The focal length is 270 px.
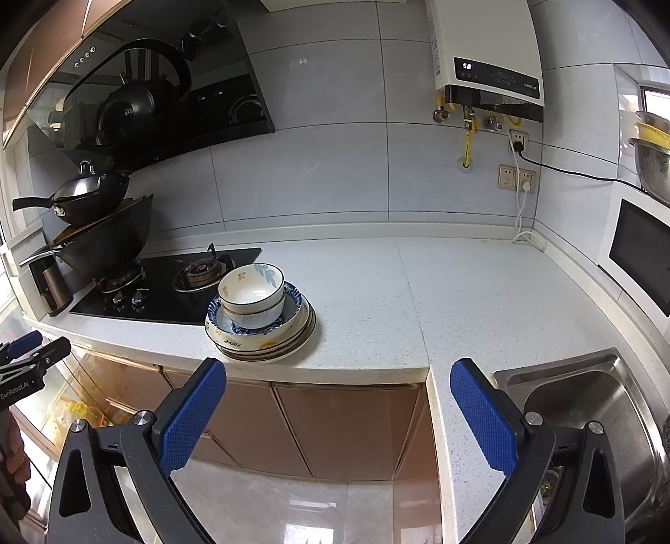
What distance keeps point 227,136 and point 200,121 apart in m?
0.118

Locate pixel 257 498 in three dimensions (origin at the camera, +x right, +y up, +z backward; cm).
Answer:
(-32.4, -93.2, -77.4)

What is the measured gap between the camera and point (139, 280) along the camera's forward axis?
30.20 inches

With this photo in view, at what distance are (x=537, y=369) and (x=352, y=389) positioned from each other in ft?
1.162

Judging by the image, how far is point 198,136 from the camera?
71.5 centimetres

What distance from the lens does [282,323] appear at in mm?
436

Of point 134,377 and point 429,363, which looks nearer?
point 429,363

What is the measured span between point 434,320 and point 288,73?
2.704ft

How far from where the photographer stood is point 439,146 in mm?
756

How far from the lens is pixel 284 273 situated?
2.395ft

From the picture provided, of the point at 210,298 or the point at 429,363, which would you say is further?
the point at 210,298

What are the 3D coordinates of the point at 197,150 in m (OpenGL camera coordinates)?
(-0.491, 0.444, -0.801)

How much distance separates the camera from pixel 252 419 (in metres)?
0.574

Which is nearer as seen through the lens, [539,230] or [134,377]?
[134,377]

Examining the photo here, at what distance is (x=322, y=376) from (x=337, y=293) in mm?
229

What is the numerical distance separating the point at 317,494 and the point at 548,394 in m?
0.949

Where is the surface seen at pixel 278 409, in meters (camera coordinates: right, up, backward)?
(-0.127, -0.308, -0.534)

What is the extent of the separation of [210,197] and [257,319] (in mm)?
681

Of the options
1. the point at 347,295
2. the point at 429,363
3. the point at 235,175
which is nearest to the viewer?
the point at 429,363

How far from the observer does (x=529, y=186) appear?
2.524 feet

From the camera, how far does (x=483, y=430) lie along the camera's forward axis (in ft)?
0.233

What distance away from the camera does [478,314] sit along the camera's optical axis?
20.26 inches

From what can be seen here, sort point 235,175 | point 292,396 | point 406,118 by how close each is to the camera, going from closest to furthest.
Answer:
point 292,396 → point 406,118 → point 235,175
